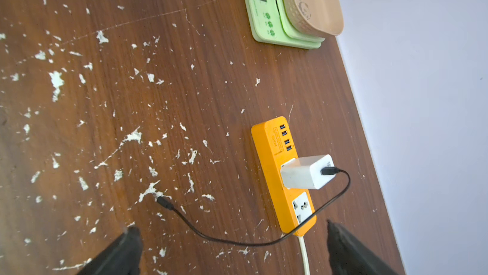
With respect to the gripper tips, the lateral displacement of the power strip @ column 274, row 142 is 63 millimetres right.
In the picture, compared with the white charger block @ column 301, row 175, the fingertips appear lower.
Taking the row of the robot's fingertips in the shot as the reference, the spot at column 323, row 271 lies below it.
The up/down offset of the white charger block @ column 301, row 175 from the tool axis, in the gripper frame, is 79 millimetres down.
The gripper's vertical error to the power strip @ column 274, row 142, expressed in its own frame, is 63 millimetres down.
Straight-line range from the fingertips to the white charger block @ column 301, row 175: 185 millimetres.
